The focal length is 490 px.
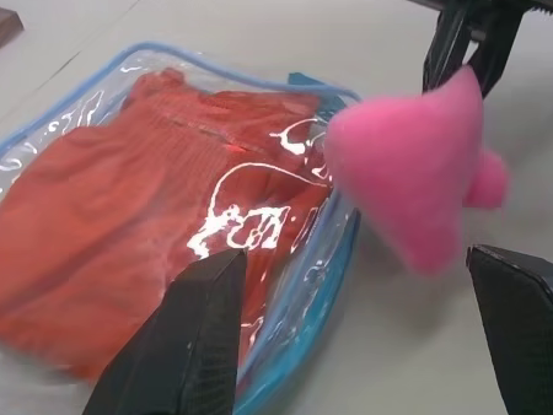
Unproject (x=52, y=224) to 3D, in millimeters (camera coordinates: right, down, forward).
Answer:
(-109, 8, 242)

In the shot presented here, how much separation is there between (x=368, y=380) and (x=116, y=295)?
11.8 cm

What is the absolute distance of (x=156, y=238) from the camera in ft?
0.778

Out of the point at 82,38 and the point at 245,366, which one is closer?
the point at 245,366

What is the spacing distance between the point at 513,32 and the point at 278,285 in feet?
0.550

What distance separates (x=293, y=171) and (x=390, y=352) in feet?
0.360

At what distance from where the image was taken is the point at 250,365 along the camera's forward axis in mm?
211

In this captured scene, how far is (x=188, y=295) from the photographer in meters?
0.076

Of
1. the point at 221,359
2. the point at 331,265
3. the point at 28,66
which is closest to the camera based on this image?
the point at 221,359

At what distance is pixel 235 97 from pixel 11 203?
142mm

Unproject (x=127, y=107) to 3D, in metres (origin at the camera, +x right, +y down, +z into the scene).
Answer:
(-0.094, -0.063, 0.314)

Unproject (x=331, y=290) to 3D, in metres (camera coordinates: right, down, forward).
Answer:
(0.026, 0.040, 0.231)

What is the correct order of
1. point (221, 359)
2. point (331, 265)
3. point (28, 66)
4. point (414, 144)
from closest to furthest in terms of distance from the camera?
1. point (221, 359)
2. point (414, 144)
3. point (331, 265)
4. point (28, 66)

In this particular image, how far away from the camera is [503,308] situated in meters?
0.084

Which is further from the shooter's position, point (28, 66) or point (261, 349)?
point (28, 66)

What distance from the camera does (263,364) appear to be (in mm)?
210

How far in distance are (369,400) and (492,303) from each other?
13.1 cm

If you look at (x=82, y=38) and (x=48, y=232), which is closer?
(x=48, y=232)

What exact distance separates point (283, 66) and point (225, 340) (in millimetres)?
300

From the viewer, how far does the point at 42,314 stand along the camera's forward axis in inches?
8.60

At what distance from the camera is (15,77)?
14.96 inches

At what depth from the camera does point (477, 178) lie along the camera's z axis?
205 millimetres

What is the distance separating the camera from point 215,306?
0.076 m
